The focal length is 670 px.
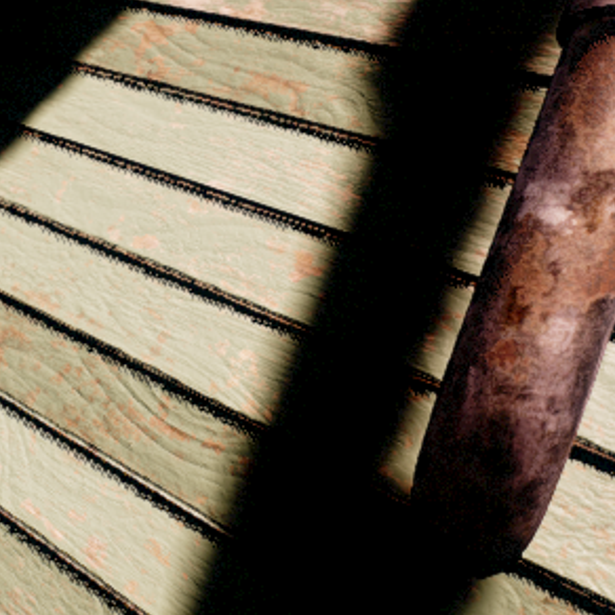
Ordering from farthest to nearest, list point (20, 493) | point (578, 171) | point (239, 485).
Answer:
point (20, 493), point (239, 485), point (578, 171)

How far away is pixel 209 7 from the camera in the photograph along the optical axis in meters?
1.60

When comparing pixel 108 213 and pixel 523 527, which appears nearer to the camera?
pixel 523 527

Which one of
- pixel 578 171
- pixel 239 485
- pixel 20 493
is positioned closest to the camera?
pixel 578 171

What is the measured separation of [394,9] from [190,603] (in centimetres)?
131

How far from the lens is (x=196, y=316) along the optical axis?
149 cm

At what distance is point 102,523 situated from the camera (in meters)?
1.46

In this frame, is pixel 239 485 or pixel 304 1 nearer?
pixel 239 485

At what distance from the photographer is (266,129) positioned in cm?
153

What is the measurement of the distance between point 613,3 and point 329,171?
648 mm

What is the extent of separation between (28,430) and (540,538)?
3.46 ft

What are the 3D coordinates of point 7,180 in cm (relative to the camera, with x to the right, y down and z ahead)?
(-81, -34, 167)

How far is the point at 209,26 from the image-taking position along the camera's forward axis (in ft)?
5.30

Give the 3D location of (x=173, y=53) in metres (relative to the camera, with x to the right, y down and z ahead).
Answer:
(-0.34, -0.65, 1.62)

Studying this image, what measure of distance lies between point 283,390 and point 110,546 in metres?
0.49

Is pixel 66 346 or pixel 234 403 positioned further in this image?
pixel 66 346

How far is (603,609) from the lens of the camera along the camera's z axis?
1.26 m

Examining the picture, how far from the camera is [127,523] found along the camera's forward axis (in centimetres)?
145

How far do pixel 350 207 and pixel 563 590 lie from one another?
75 centimetres

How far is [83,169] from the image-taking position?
5.34 feet

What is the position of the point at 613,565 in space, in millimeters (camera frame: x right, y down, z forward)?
(462, 389, 1255)

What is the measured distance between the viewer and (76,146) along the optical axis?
64.5 inches

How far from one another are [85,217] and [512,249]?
104 centimetres
